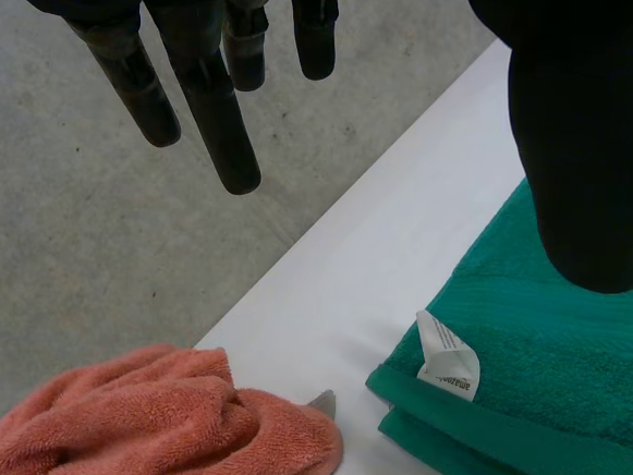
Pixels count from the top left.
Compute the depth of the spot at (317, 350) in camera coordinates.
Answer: Estimated at 38 centimeters.
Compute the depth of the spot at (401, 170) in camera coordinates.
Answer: Estimated at 62 centimeters.
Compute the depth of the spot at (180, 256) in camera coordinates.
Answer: Estimated at 66 centimeters.
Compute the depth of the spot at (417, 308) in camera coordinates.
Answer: Estimated at 33 centimeters.
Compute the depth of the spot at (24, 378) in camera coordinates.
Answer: Estimated at 58 centimeters.
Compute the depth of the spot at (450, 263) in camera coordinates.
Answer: Estimated at 35 centimeters.
